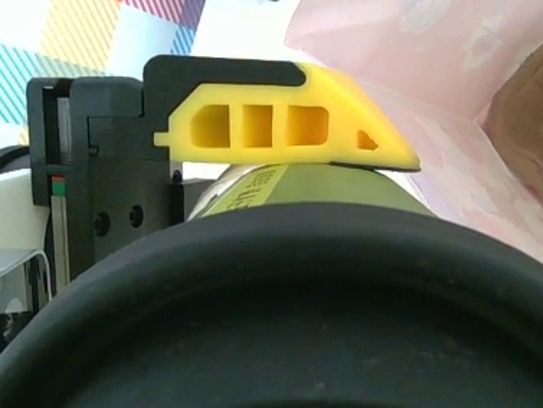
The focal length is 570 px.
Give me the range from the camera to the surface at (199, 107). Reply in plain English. In this image, the depth of the surface at (199, 107) is roughly 0.145 m.
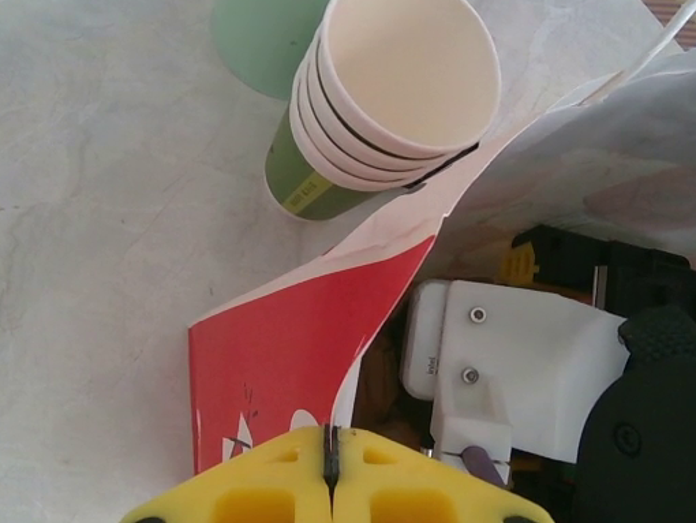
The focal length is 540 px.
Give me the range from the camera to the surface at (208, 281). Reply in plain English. In this image, the depth of the surface at (208, 281) is roughly 0.333 m.
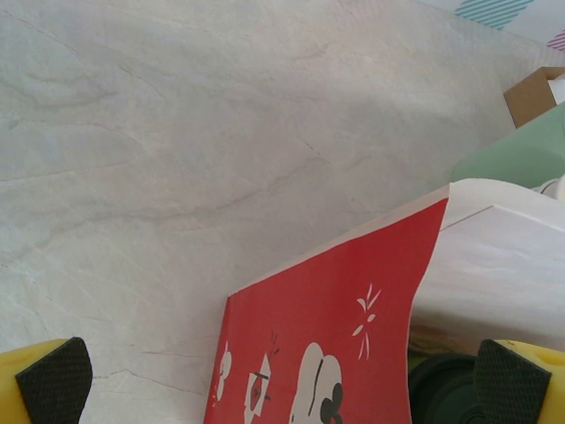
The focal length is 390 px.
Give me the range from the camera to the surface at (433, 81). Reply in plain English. In this image, the depth of the surface at (433, 81) is roughly 0.494 m.
